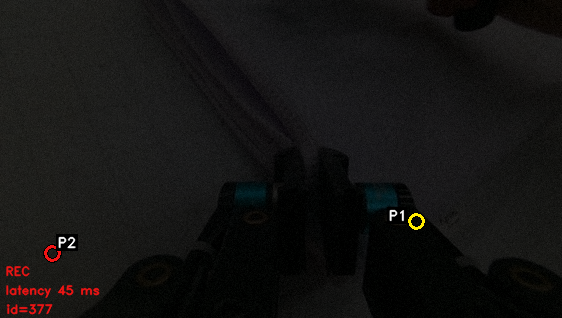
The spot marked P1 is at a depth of seven centimetres.
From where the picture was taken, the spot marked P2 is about eight centimetres away.
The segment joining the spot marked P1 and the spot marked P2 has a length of ten centimetres.
